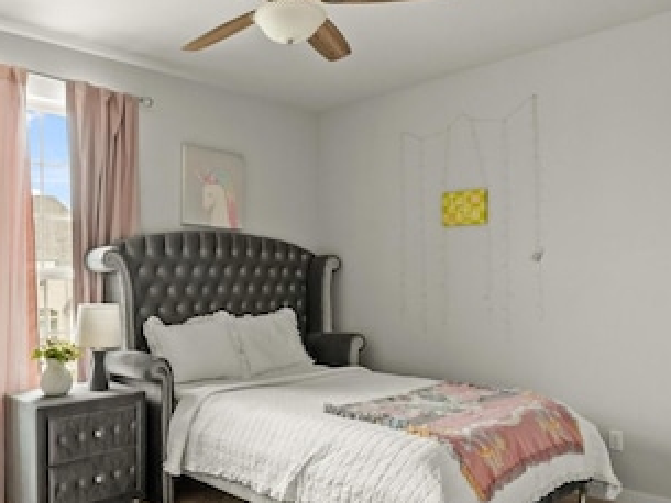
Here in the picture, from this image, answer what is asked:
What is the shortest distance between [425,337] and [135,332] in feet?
6.58

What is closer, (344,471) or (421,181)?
(344,471)

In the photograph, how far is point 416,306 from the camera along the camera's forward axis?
459 cm

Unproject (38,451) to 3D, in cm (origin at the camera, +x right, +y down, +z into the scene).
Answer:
(-143, 96, 284)

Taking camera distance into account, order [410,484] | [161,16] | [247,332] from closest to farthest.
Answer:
[410,484] < [161,16] < [247,332]

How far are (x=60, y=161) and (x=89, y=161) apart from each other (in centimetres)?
22

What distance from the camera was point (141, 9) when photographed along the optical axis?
3.25 meters

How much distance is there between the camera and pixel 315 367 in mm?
4196

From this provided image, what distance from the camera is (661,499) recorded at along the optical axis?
362 cm

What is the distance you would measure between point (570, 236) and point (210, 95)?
8.18ft

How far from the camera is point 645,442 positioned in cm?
368

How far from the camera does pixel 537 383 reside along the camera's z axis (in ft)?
13.3

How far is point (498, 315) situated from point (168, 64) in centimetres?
265

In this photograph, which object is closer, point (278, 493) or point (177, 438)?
point (278, 493)

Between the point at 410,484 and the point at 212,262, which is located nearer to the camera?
the point at 410,484

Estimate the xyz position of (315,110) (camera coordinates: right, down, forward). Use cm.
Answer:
(-19, -112, 525)

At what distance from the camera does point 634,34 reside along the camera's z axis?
12.5ft

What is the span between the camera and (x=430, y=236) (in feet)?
14.9

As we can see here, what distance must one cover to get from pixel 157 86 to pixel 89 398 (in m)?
2.12

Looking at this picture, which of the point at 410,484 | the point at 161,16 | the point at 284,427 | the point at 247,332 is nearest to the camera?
the point at 410,484

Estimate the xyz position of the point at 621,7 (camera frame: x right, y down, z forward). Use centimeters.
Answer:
(141, -123, 360)

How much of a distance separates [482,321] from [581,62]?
1.62m

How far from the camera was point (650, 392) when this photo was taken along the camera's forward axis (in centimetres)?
369
